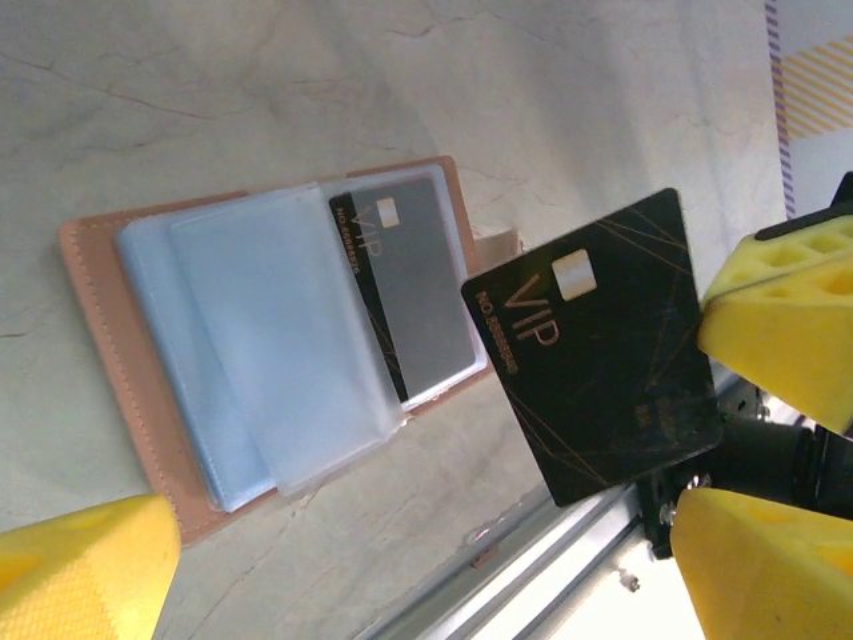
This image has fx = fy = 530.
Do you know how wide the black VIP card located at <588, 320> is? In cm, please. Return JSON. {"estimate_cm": 5.2}
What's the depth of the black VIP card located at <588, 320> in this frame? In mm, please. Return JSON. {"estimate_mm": 128}
